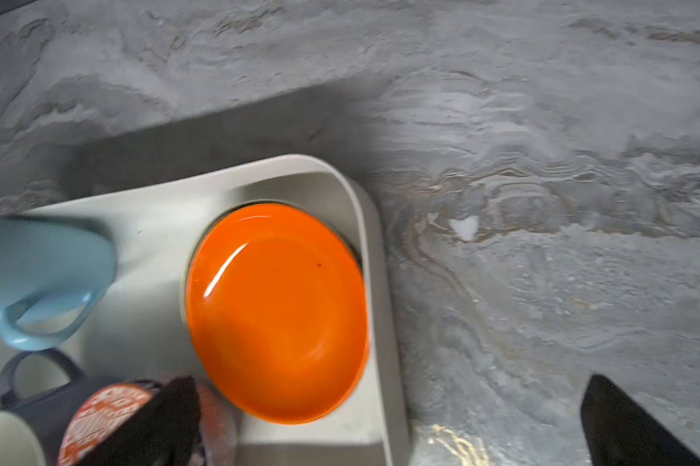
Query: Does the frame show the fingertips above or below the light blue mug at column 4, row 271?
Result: below
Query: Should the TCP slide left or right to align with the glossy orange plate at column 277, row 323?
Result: left
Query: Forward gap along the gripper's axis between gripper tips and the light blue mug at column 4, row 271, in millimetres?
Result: 168 millimetres
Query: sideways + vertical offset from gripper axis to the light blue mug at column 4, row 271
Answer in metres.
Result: left by 0.279 metres, down by 0.101 metres
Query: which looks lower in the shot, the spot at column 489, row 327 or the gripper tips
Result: the gripper tips
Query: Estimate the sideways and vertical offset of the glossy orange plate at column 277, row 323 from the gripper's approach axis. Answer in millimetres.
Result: left by 85 millimetres, down by 147 millimetres
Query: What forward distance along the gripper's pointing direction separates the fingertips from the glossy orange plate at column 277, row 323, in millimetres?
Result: 165 millimetres
